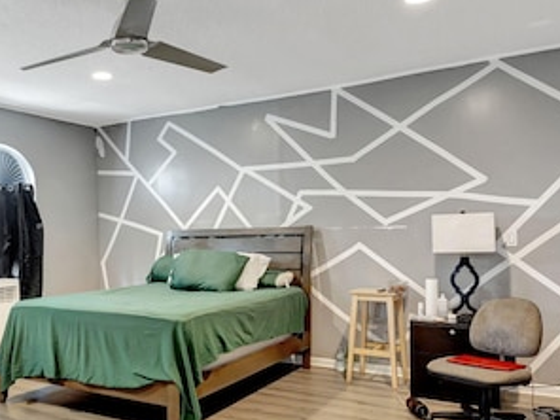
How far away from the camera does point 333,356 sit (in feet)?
16.9

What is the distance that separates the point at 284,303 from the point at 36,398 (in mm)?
2143

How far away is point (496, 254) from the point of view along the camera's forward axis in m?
4.69

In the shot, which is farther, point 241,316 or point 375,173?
point 375,173

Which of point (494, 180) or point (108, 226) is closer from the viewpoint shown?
point (494, 180)

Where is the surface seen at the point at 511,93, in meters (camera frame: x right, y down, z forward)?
(1.70, -0.87, 4.67)

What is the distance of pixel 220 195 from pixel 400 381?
2427mm

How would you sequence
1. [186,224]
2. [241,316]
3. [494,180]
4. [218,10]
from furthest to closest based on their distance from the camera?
[186,224], [494,180], [241,316], [218,10]

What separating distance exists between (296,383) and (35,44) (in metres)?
3.32

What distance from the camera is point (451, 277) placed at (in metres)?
4.76

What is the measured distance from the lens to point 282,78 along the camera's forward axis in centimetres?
488

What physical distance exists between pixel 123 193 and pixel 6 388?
115 inches

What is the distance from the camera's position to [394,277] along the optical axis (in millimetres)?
4975

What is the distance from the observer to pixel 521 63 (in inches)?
183

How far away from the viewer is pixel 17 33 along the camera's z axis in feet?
11.0

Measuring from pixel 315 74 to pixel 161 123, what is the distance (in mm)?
2003

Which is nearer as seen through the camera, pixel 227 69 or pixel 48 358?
pixel 48 358

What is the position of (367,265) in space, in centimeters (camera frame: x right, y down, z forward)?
(73, 50, 509)

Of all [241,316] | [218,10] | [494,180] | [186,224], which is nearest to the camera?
[218,10]

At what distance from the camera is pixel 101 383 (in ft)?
11.2

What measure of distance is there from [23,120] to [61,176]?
753mm

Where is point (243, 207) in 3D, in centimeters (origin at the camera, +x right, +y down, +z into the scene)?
(-40, -2, 562)

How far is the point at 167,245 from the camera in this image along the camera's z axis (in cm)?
584
